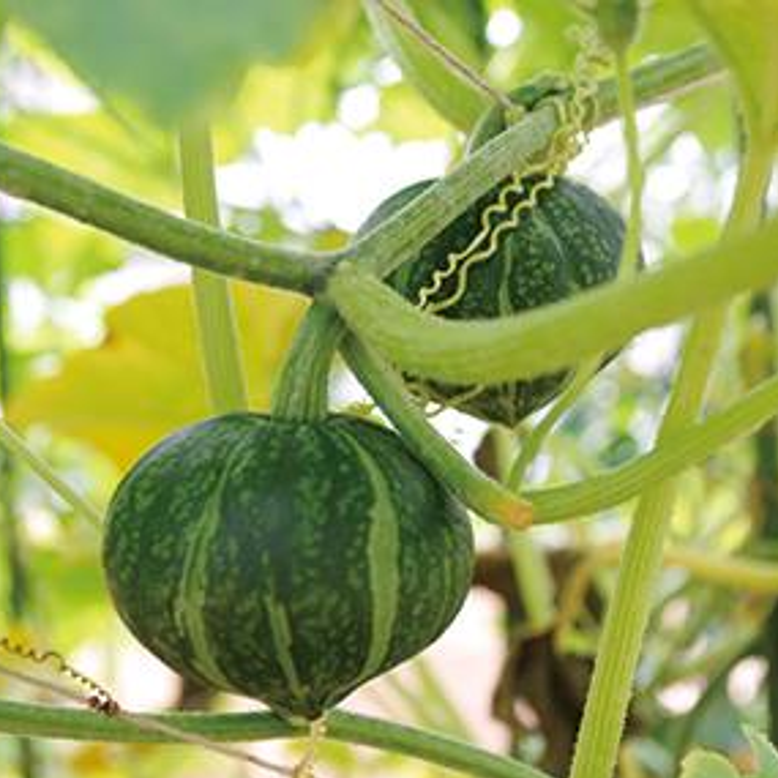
[INFO] estimated depth of the spiral tendril located at [544, 167]: 57.7 cm.
[INFO] the vine stalk located at [640, 574] observed depth: 52.2 cm.
[INFO] the small pumpkin located at [285, 555] depth from viewpoint: 48.3 cm.
